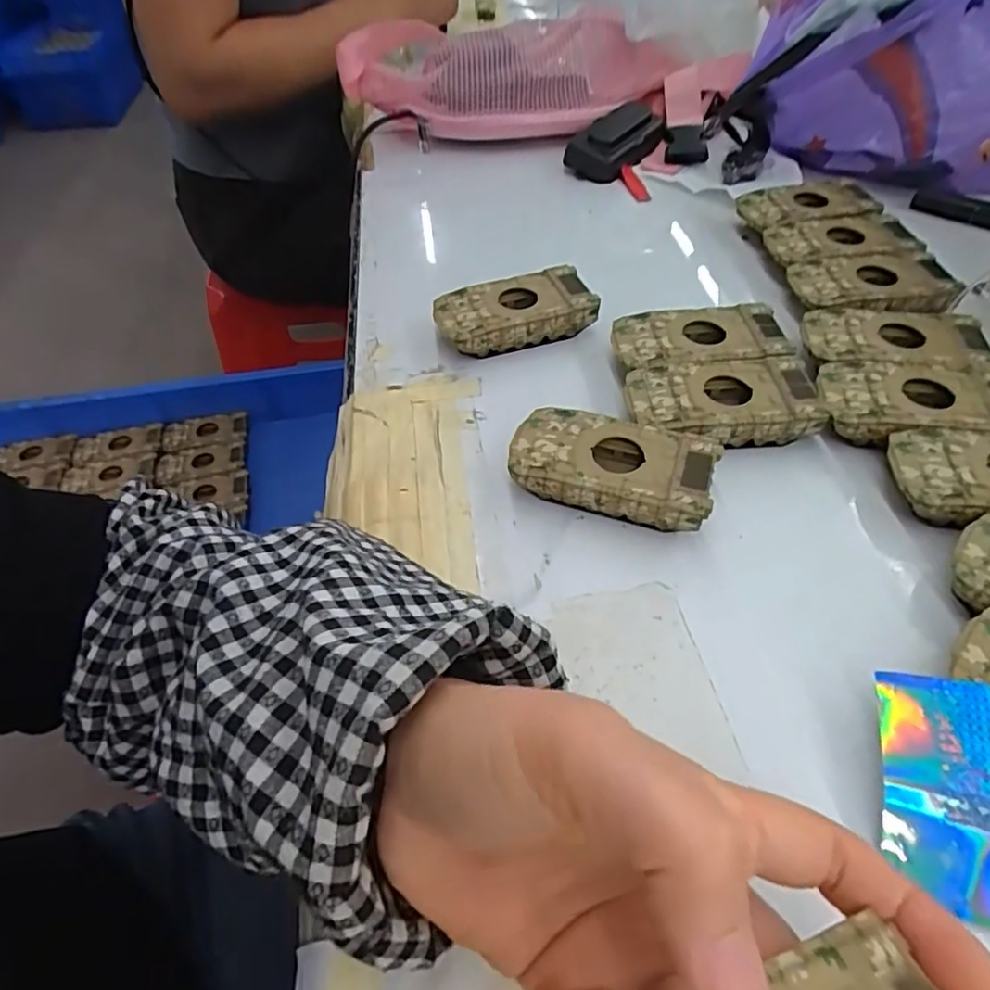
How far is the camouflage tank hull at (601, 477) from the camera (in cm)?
31.2
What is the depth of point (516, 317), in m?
0.382
